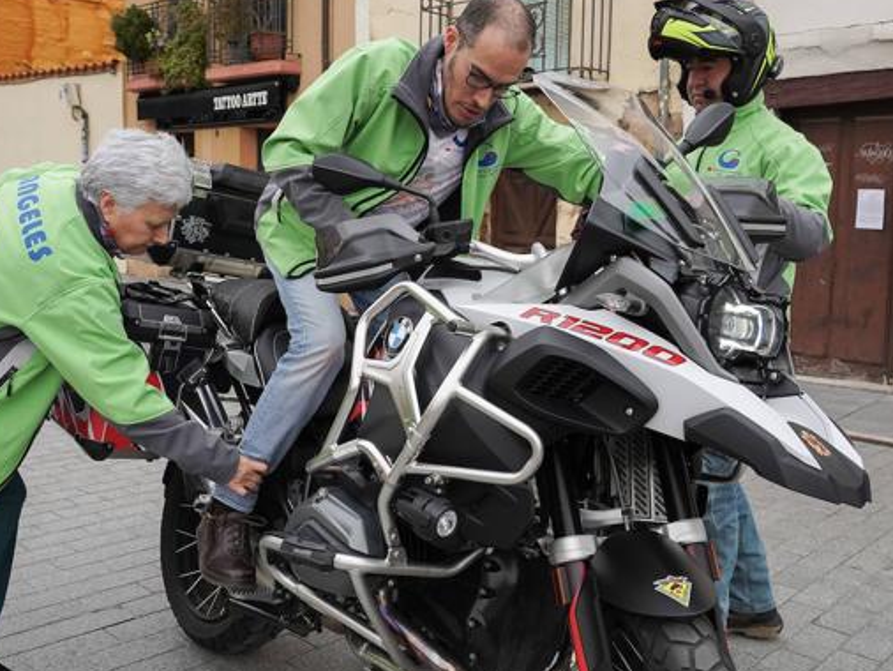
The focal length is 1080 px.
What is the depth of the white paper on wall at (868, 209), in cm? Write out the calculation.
Edge pixels: (869, 188), (869, 230)
Real size ≈ 33.4 cm
Size in the image = 230 − 188 = 42 px
Distance from the camera = focal length × real size ÷ size in the image = 1080 × 33.4 ÷ 42 = 858.9 cm
